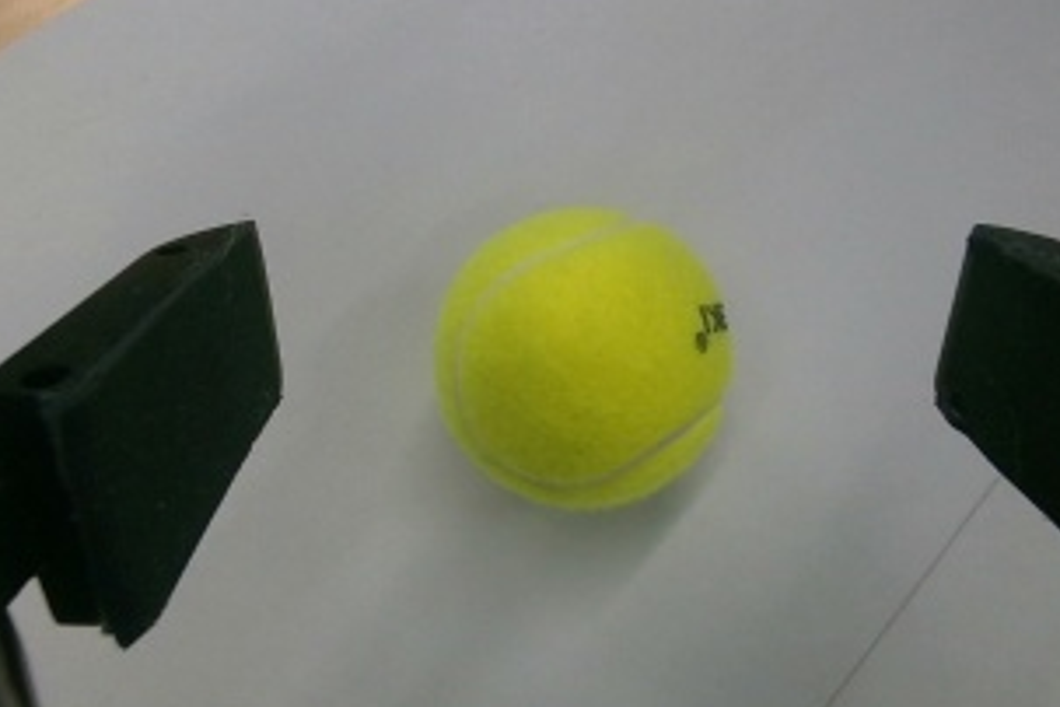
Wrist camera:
[INFO] the tennis ball distance from viewpoint (inches): 6
[INFO] width of the tennis ball (inches): 2
